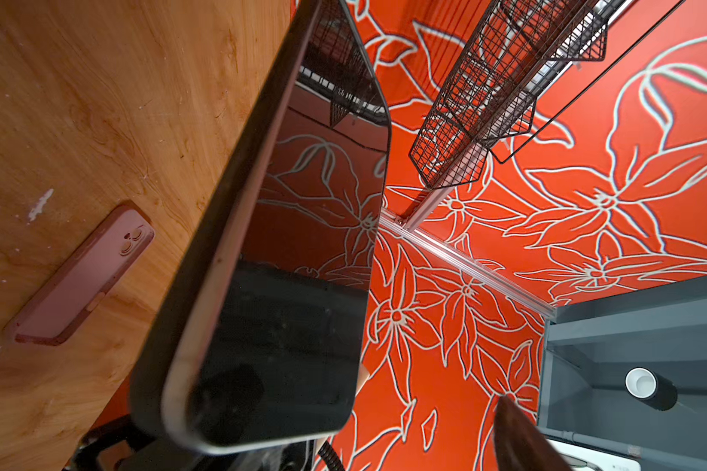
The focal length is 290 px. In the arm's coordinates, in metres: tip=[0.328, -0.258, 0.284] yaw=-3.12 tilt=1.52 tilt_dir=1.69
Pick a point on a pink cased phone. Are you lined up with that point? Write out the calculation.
Pink cased phone: at (57, 308)
Spot straight below the gripper: (339, 397)
Gap right in the picture ≈ -0.224 m
Gap up in the picture ≈ -0.192 m, ignoring height (the point only appears above the landing spot because of the viewpoint)
Picture right, in the arm's axes = (cos(yaw), sin(yaw)) = (cos(-3.12), sin(-3.12)) = (-1.000, -0.022)
Picture up, in the arm's axes = (-sin(yaw), cos(yaw)) = (0.022, -1.000)
Move = gap right × picture right + gap up × picture up = -0.224 × (-1.000, -0.022) + (-0.192) × (0.022, -1.000) = (0.220, 0.197) m
New position = tip + move = (0.328, -0.258) + (0.220, 0.197) = (0.548, -0.061) m
Length of the move = √(0.220² + 0.197²) = 0.295 m
Lined up (within 0.02 m)? 0.295 ≥ 0.02, so no
